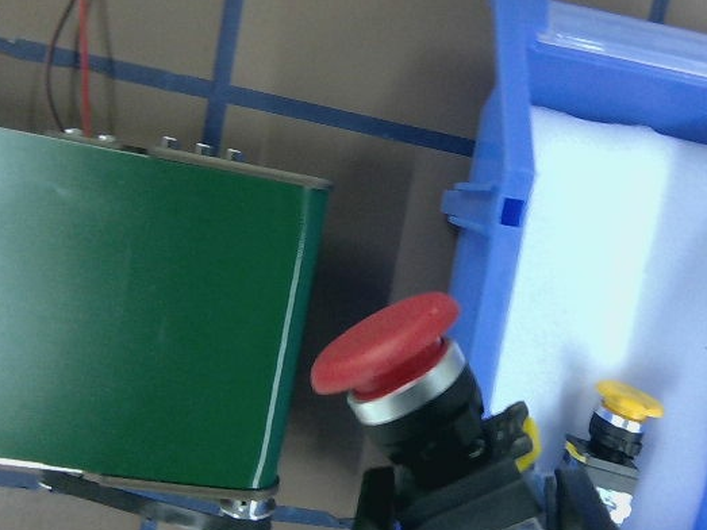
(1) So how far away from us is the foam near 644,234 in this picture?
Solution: 35.6 centimetres
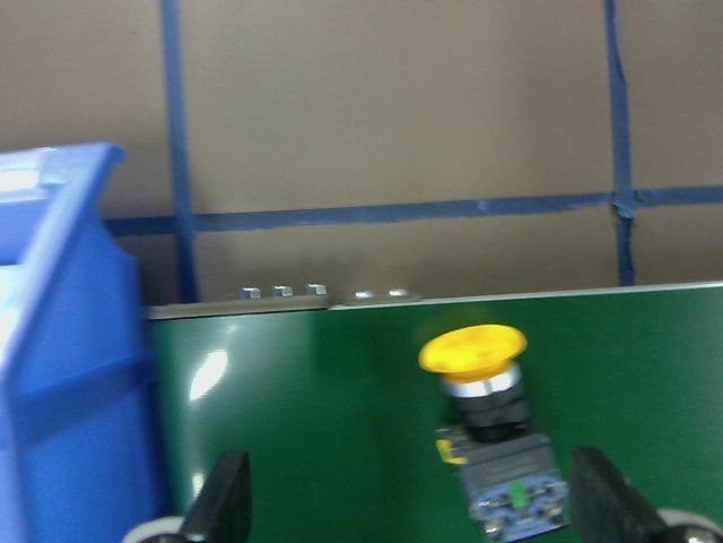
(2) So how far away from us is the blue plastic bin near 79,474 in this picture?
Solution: 19.8 centimetres
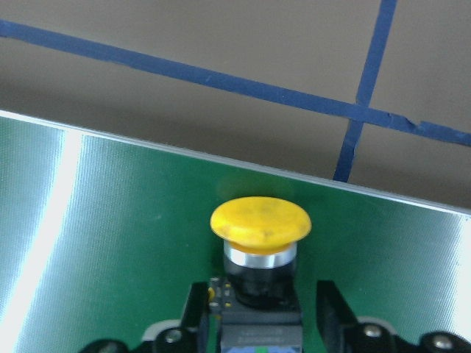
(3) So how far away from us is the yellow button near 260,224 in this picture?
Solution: 14.3 centimetres
